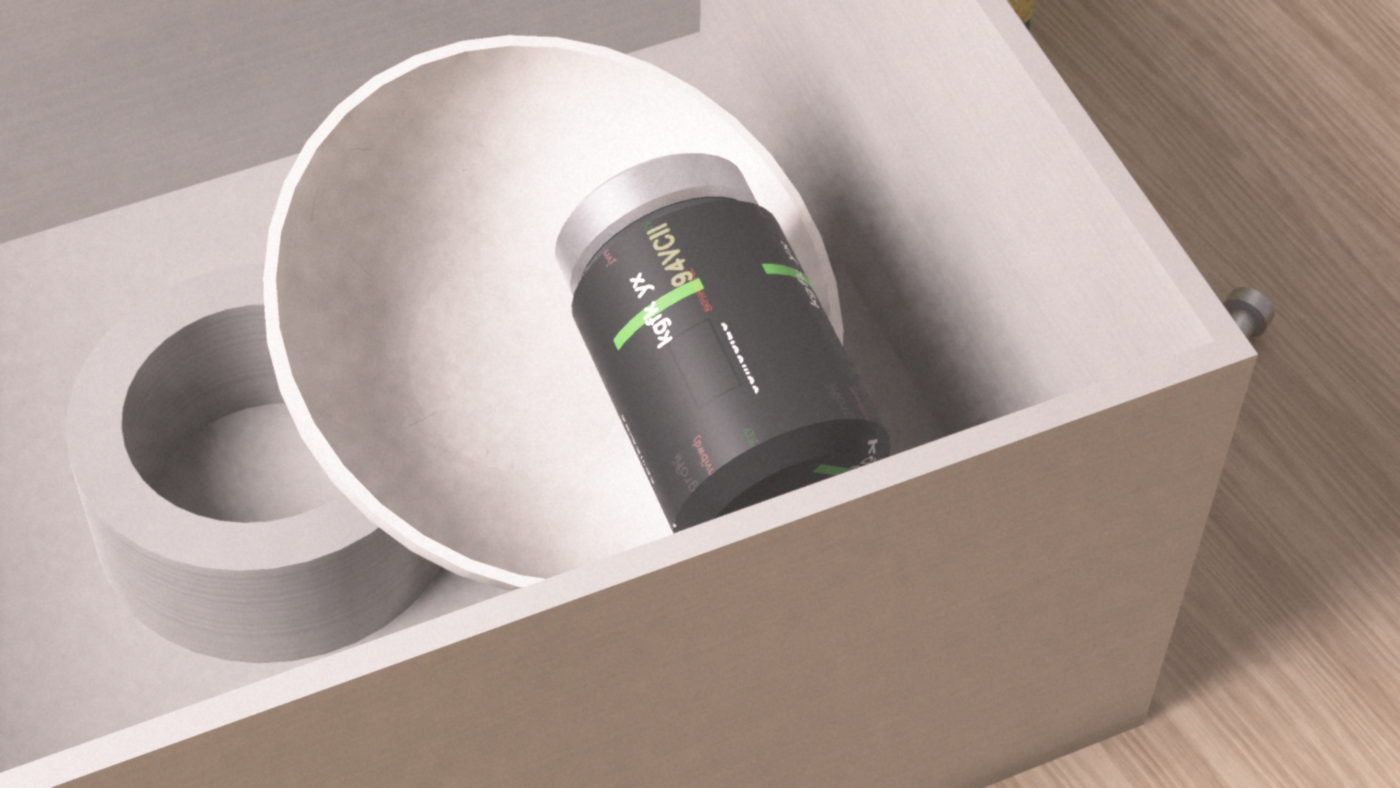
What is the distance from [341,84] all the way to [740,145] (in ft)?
0.545

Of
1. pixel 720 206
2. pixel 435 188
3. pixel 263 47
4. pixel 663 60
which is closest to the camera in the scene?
pixel 720 206

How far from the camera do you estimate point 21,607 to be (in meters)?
0.747

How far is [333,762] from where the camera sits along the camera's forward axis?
56.6 cm

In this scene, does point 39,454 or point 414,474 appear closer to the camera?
point 414,474

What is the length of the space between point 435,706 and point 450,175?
21.6 centimetres

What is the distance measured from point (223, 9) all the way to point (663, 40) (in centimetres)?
16.1

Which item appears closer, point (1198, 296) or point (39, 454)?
point (1198, 296)

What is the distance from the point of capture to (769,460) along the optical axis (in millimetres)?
637

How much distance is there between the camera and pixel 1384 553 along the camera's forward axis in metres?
0.770

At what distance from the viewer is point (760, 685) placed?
0.621 m

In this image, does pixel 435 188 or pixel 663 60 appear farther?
pixel 663 60

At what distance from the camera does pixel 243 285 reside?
0.758 m

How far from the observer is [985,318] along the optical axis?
28.68 inches

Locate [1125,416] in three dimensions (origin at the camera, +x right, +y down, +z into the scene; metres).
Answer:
(0.097, 0.005, 0.595)

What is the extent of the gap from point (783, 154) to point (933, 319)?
0.348 ft

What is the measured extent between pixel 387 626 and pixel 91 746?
21.6 centimetres

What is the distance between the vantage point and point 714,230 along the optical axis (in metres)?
0.666

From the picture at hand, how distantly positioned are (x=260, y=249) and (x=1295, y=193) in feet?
1.098

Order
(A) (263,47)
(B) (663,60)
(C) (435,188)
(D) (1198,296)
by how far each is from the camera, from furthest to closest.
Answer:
1. (B) (663,60)
2. (A) (263,47)
3. (C) (435,188)
4. (D) (1198,296)

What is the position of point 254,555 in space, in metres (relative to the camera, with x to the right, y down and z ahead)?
(-0.119, 0.043, 0.702)

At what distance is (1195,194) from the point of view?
0.853m

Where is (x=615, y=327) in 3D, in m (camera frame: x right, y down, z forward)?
(-0.021, -0.017, 0.665)
